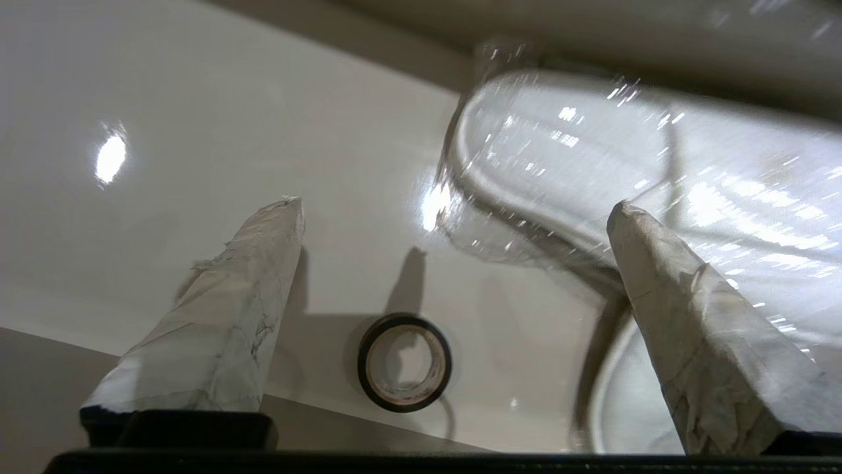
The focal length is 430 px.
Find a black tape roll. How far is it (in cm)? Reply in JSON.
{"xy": [404, 400], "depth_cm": 28.2}
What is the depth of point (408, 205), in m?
0.29
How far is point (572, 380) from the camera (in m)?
0.31
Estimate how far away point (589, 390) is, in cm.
31.2
